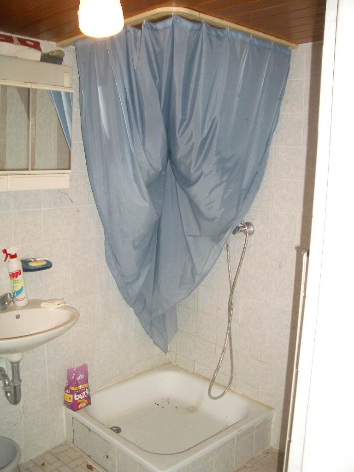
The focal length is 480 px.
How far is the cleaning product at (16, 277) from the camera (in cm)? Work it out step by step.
Edge pixels: (9, 248), (22, 306)
Real size ≈ 26.9 cm
Size in the image = sqrt((22 - 9)^2 + (306 - 248)^2) = 59 px
Distance = focal length * real size / size in the image = 480 * 26.9 / 59 = 218.8 cm
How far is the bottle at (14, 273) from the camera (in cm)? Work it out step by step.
Edge pixels: (9, 247), (22, 306)
Real size ≈ 26.9 cm
Size in the image = sqrt((22 - 9)^2 + (306 - 247)^2) = 60 px
Distance = focal length * real size / size in the image = 480 * 26.9 / 60 = 215.2 cm
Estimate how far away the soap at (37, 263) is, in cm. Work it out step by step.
Edge pixels: (27, 264), (46, 261)
Real size ≈ 8.7 cm
Size in the image = sqrt((46 - 27)^2 + (264 - 261)^2) = 19 px
Distance = focal length * real size / size in the image = 480 * 8.7 / 19 = 219.8 cm
